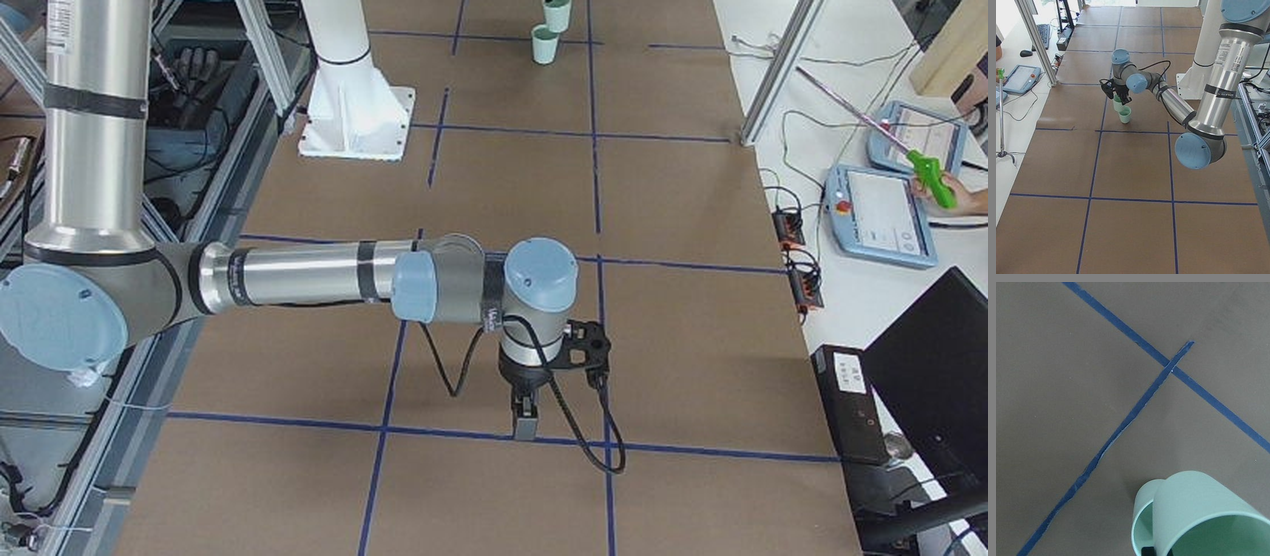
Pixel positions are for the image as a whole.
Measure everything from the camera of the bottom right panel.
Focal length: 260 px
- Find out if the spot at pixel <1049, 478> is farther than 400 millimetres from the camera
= no
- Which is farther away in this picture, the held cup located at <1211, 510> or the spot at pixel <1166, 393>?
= spot at pixel <1166, 393>
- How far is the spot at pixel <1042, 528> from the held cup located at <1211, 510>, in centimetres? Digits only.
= 23.4
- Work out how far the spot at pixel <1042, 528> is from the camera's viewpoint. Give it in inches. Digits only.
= 12.2
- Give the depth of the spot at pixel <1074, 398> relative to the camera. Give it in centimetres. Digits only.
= 30.4
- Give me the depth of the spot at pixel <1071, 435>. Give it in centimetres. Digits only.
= 30.6
